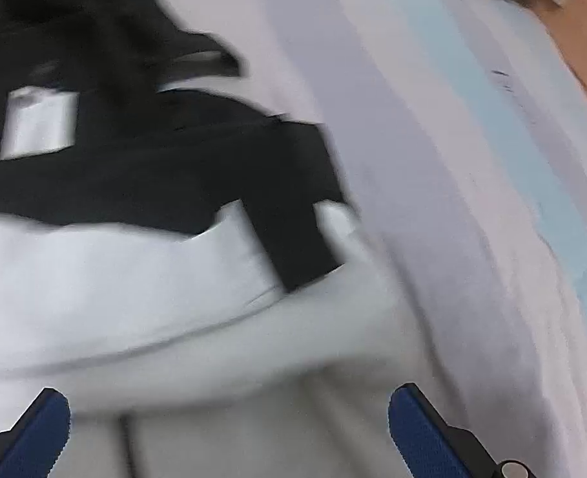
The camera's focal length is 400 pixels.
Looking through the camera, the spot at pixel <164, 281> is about 8.1 in away.
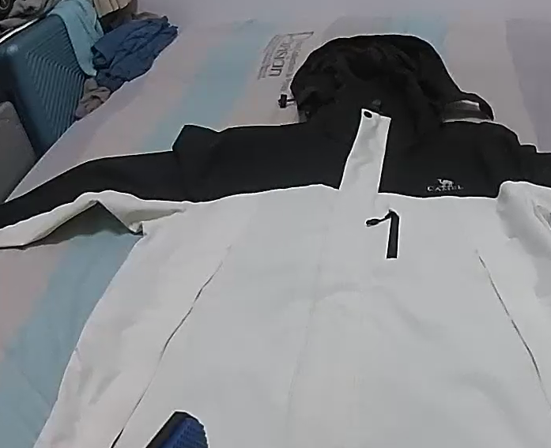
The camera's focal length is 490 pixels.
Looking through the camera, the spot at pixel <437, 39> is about 41.0 in away.
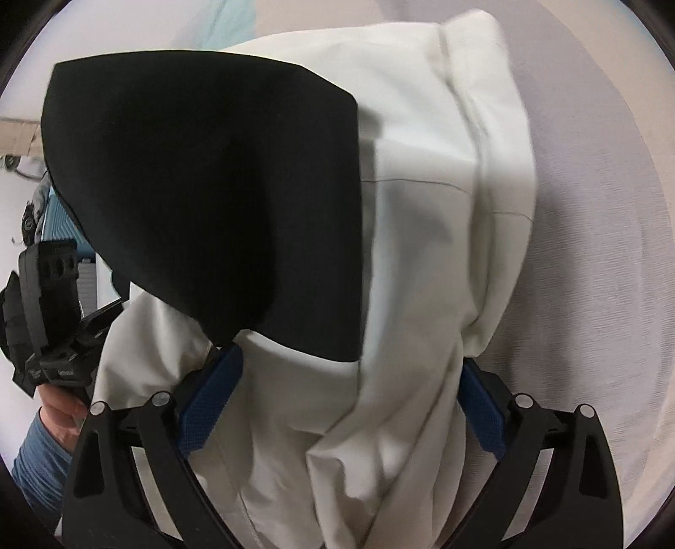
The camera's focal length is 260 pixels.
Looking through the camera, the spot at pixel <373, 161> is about 3.8 in away.
